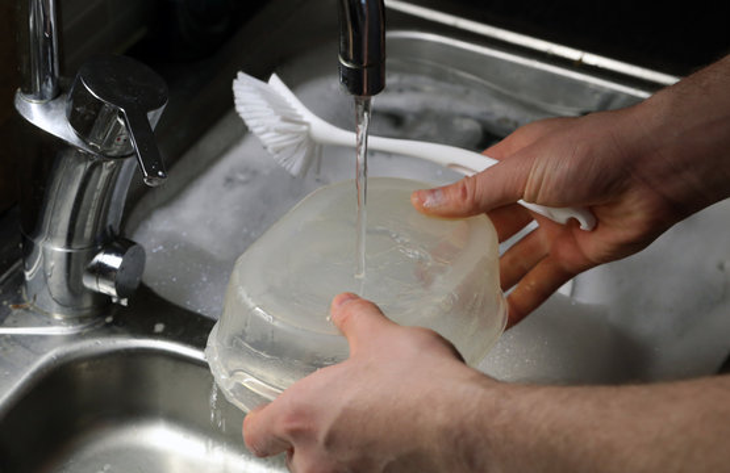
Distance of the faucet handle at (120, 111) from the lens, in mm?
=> Along the camera's viewing axis, the faucet handle at (120, 111) is 846 millimetres out.
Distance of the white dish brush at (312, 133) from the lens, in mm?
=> Along the camera's viewing axis, the white dish brush at (312, 133) is 1045 millimetres out.
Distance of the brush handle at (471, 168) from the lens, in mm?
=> Along the camera's viewing axis, the brush handle at (471, 168) is 985 millimetres out.
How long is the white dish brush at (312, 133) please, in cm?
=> Measured end to end, the white dish brush at (312, 133) is approximately 26.2 centimetres.
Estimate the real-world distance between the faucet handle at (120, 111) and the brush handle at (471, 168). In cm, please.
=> The distance from the faucet handle at (120, 111) to the brush handle at (471, 168) is 25.6 centimetres.
